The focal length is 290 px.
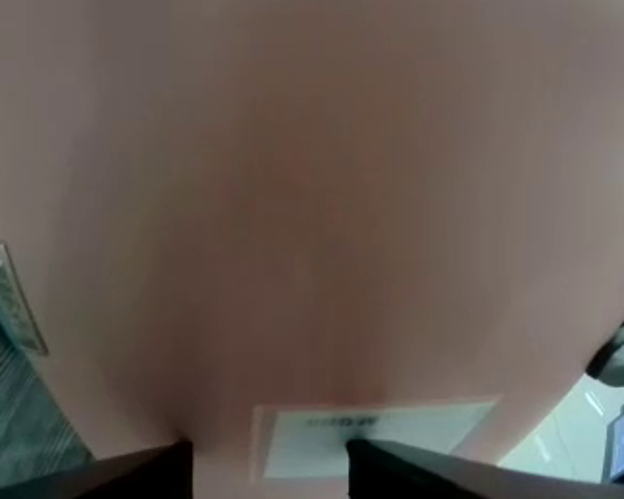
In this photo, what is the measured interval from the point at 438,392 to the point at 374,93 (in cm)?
8.0

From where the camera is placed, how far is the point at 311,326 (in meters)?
0.06

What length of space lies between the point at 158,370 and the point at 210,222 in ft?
0.14

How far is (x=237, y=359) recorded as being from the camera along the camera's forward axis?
6.3 cm

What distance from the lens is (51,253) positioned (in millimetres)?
44

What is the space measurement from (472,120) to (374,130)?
0.055 ft

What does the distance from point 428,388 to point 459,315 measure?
0.03 m

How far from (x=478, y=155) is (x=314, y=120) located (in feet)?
0.09

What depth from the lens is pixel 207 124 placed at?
0.131 feet

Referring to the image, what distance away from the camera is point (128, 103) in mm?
36

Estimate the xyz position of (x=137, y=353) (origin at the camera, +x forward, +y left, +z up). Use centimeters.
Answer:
(5.8, 4.2, -2.4)

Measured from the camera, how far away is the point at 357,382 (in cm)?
7.1

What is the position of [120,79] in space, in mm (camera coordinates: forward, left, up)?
(35, 26, 26)

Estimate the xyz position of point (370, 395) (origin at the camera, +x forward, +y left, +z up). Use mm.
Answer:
(75, -18, -40)

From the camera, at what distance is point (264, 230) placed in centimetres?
4.9

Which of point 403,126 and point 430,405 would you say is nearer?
point 403,126

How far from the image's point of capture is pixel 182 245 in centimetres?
4.8

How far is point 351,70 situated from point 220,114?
0.063 ft

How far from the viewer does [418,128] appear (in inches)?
1.75

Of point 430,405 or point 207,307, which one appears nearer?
point 207,307
